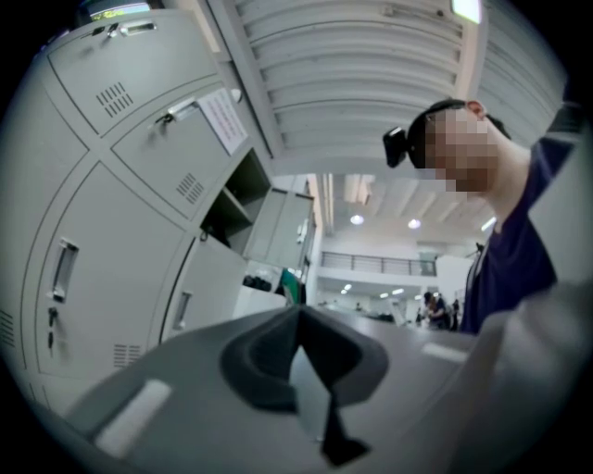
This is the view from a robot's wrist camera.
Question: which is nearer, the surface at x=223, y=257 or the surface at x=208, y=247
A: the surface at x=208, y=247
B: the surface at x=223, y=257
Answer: A: the surface at x=208, y=247

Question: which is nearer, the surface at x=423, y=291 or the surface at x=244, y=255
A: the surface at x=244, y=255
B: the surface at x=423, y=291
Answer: A: the surface at x=244, y=255

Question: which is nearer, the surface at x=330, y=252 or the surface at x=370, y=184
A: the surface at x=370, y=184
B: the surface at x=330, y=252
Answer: A: the surface at x=370, y=184

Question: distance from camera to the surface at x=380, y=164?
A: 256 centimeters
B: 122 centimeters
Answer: B: 122 centimeters

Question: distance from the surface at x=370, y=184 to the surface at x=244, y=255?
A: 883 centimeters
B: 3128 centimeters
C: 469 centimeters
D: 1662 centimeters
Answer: C: 469 centimeters

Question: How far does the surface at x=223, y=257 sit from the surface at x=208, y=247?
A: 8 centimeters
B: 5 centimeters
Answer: A: 8 centimeters

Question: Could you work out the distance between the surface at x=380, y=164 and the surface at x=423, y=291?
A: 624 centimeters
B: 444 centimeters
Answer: A: 624 centimeters

